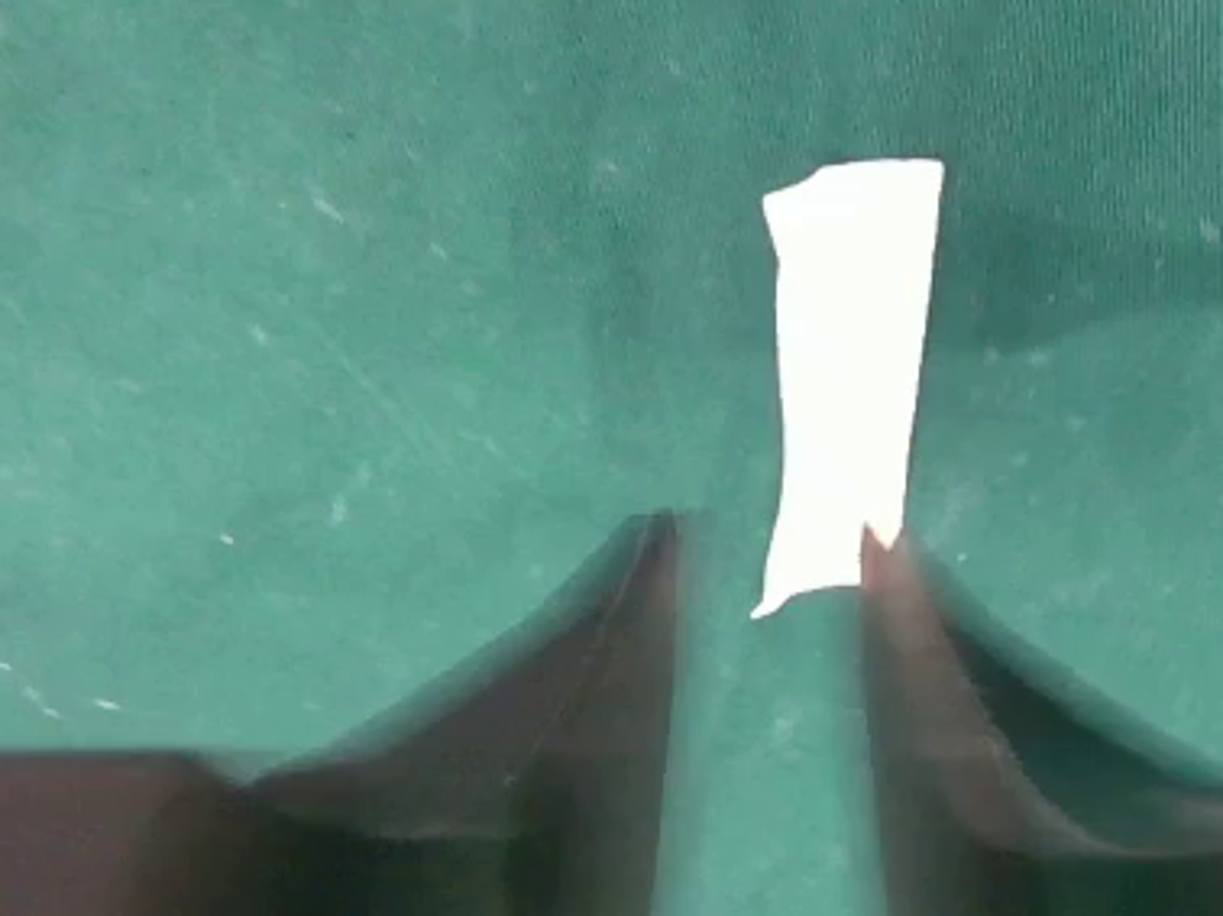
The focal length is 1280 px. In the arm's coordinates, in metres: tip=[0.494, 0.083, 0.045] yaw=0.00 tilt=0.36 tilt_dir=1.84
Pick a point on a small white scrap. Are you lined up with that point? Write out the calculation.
Small white scrap: at (855, 228)
Going straight down, the gripper lands at: (789, 410)
Error right in the image ≈ 0.008 m
Error up in the image ≈ 0.028 m
Image right, in the arm's axes = (cos(yaw), sin(yaw)) = (cos(0.00), sin(0.00)) = (1.000, 0.000)
Image up, in the arm's axes = (-sin(yaw), cos(yaw)) = (0.000, 1.000)
Move = error right · image right + error up · image up = 0.008 · (1.000, 0.000) + 0.028 · (0.000, 1.000) = (0.008, 0.028) m
Goal = tip + move = (0.494, 0.083) + (0.008, 0.028) = (0.502, 0.111) m
Length of the move = √(0.008² + 0.028²) = 0.029 m
Lined up (within 0.02 m)? 0.029 ≥ 0.02, so no
